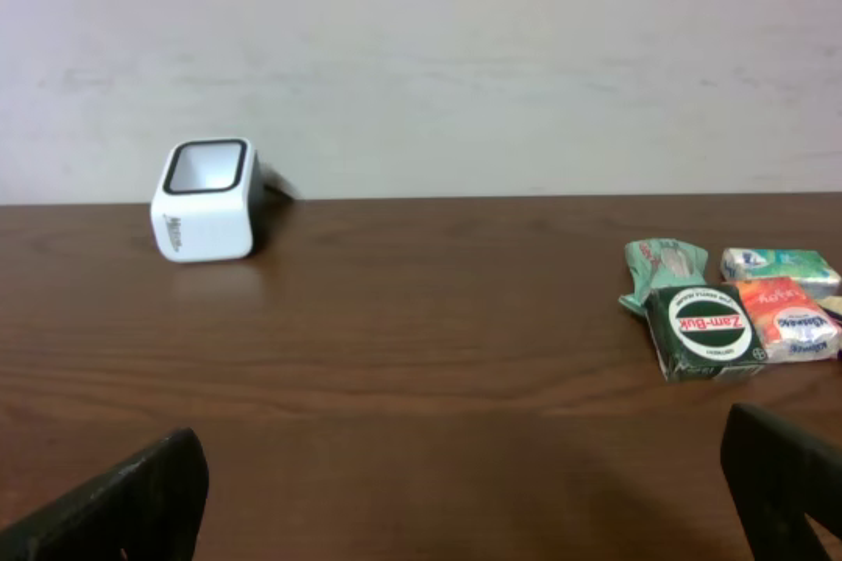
my fingertips and the white scanner, less than 56 centimetres apart? Write 1 for yes and 0 for no.

1

How far off is the small packets from whoever took this picture in centimetres?

34.8

L/R offset to the small packets from the tips in centimetres?

19.6 to the right

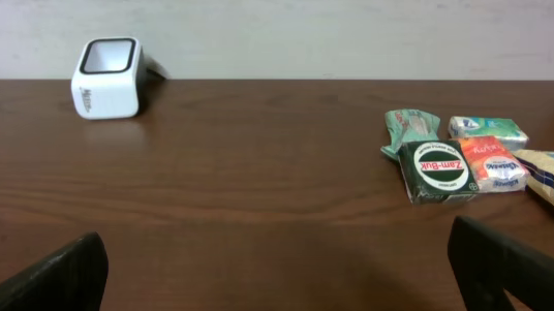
my fingertips and the dark green box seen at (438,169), less than 39 centimetres apart? Write 1 for yes and 0 for no.

1

How far off is the white scanner from whoever took this picture in centimetres?

45.9

L/R offset to the orange packet from the tips in centimetres?

23.3 to the right

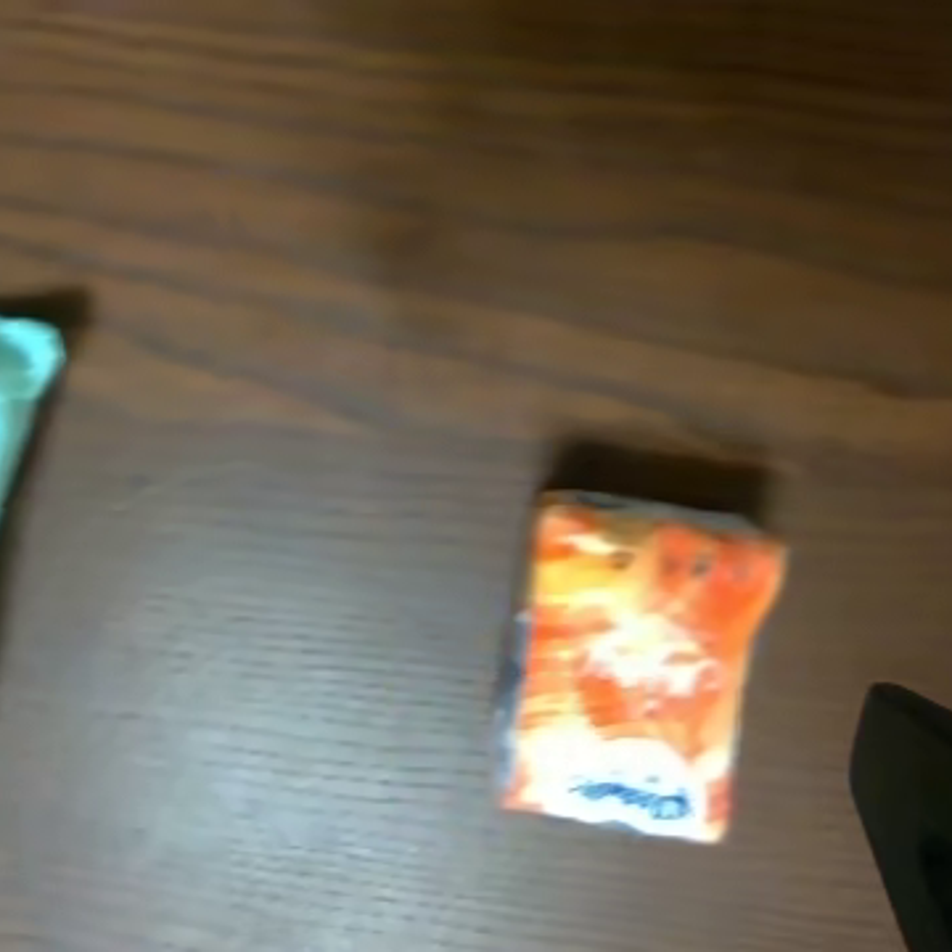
my fingertips and the orange packet, less than 8 centimetres apart? Write 1 for yes and 0 for no.

0

